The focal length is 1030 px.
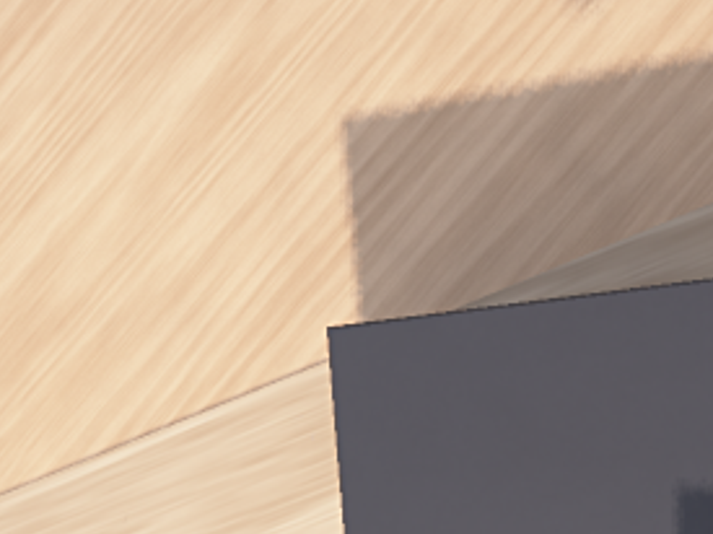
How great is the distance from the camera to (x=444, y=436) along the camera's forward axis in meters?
0.198

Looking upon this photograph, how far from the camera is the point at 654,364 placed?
19.1cm

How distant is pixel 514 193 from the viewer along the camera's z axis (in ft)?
0.883

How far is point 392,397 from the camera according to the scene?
20.1 centimetres

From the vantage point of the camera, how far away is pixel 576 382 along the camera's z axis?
0.635ft

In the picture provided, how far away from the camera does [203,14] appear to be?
0.301 meters
